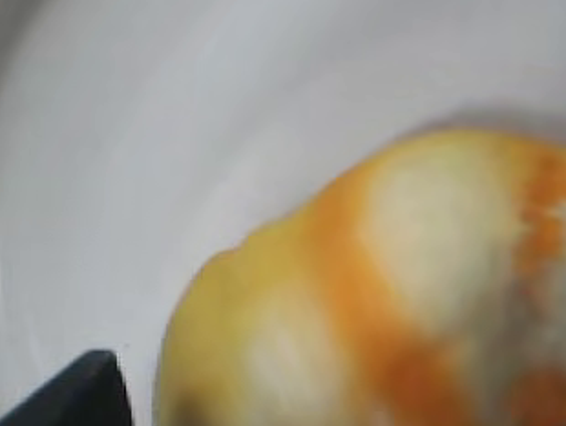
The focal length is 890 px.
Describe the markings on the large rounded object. Blurry orange bands and pale patches on yellow
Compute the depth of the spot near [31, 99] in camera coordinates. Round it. That's 16 centimeters.
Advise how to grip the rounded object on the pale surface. Close the gripper slowly and use light force, since its firmness can't be judged from this view and its rounded shape could slip.
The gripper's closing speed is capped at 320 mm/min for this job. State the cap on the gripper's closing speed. The gripper's closing speed is capped at 320 mm/min.
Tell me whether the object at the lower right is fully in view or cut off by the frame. It is cut off by the right and bottom edges of the frame.
